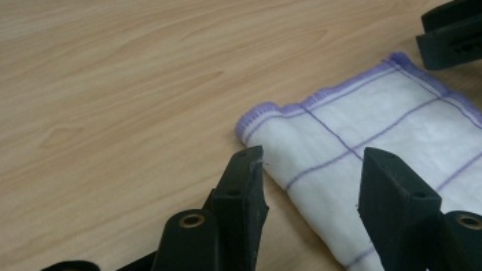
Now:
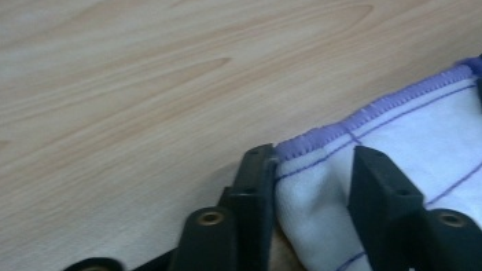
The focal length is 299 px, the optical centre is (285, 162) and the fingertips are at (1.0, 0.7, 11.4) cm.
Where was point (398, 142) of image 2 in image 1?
[337, 112]
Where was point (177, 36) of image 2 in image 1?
[186, 59]
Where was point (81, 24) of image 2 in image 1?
[121, 55]
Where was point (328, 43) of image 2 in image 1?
[293, 57]
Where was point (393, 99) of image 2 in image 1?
[334, 88]
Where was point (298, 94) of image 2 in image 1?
[270, 91]
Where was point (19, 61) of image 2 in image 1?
[83, 80]
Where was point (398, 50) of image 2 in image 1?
[344, 59]
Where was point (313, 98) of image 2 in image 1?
[281, 93]
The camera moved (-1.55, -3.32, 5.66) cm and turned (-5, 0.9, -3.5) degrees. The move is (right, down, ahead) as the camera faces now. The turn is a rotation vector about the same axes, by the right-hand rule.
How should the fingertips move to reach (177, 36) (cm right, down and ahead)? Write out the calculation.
Same point in image 1: (186, 59)
Lens distortion: small
Corrected for the turn = (186, 59) rotated by (5, -0.9, 3.5) degrees = (185, 22)
Parallax in y = 22 - 36 = -14 px
Pixels from centre = 22 - 162 = -140 px
Depth = (focal length × move down - pixels from centre × move ahead) / parallax = (299 × (-3.32) - (-140) × 5.66) / (-14) = (-992.68 - (-792.4)) / (-14) = -200.28 / (-14) = 14.3 cm
Right of the camera = (x - centre x) × depth / focal length = (177 - 285) × 14.3 / 299 = -5.2 cm
Down from the camera = (y - centre y) × depth / focal length = (36 - 162) × 14.3 / 299 = -6.0 cm
From the fingertips = (right, down, depth) - fingertips = (-5.2, -6.0, 14.3) - (1.0, 0.7, 11.4) = (-6.2, -6.7, 2.9) cm
Would closing now pinch that exact spot? no
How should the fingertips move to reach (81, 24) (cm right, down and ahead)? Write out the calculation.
Same point in image 1: (121, 55)
Lens distortion: small
Corrected for the turn = (121, 55) rotated by (5, -0.9, 3.5) degrees = (116, 13)
Parallax in x = 116 - 81 = 35 px
Pixels from centre = 116 - 285 = -169 px
Depth = (focal length × move right - pixels from centre × move ahead) / parallax = (299 × (-1.55) - (-169) × 5.66) / 35 = (-463.45 - (-956.54)) / 35 = 493.09 / 35 = 14.1 cm
Right of the camera = (x - centre x) × depth / focal length = (81 - 285) × 14.1 / 299 = -9.6 cm
Down from the camera = (y - centre y) × depth / focal length = (24 - 162) × 14.1 / 299 = -6.5 cm
From the fingertips = (right, down, depth) - fingertips = (-9.6, -6.5, 14.1) - (1.0, 0.7, 11.4) = (-10.6, -7.2, 2.7) cm
Would closing now pinch that exact spot? no
